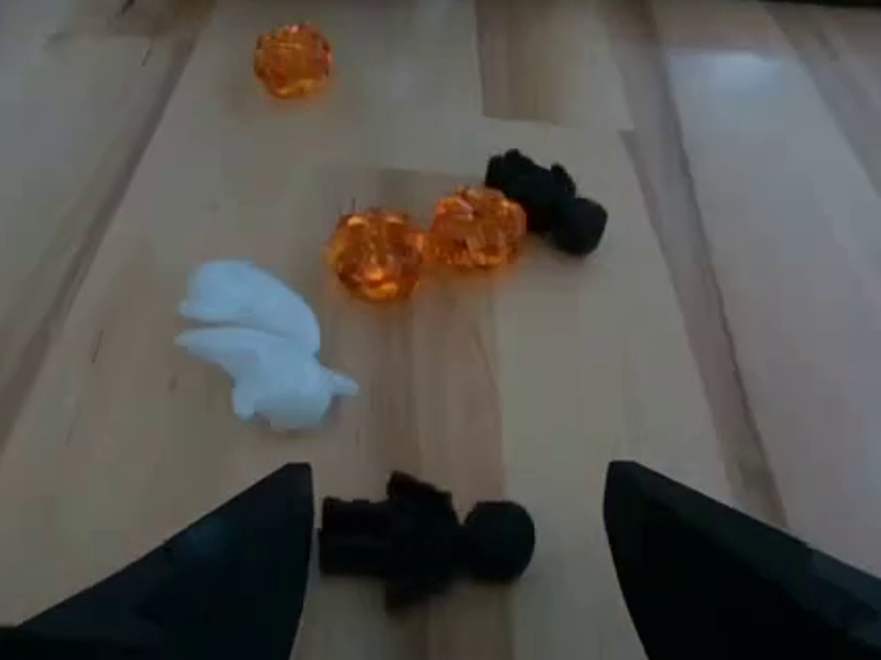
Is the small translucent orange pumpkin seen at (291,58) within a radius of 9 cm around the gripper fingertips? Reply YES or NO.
NO.
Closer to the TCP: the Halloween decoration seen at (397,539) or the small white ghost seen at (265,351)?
The Halloween decoration.
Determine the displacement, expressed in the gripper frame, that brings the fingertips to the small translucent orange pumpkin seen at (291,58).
Left 4.0 cm, then up 7.4 cm, then forward 11.9 cm.
